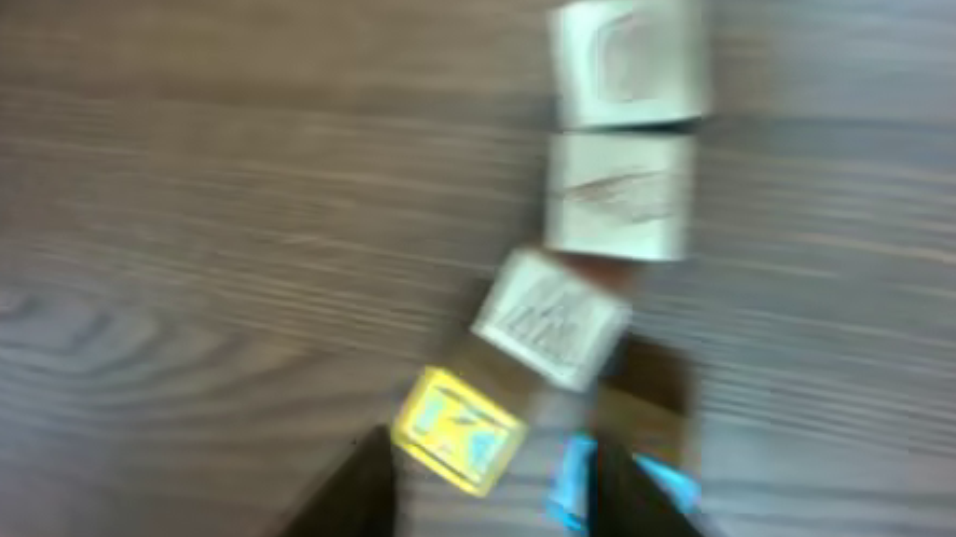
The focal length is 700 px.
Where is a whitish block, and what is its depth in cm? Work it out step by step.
Position in the image: (626, 37)
Endpoints: (557, 67), (703, 51)
Span in pixels = √((703 − 557)² + (67 − 51)²) = 147 px
True span ≈ 3.4 cm
Distance from the camera = focal length × true span ÷ span in pixels = 700 × 3.4 ÷ 147 = 16.2 cm
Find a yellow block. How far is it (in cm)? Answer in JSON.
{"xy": [454, 428], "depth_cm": 19.9}
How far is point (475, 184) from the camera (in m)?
0.214
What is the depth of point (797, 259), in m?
0.190
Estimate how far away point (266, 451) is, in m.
0.260
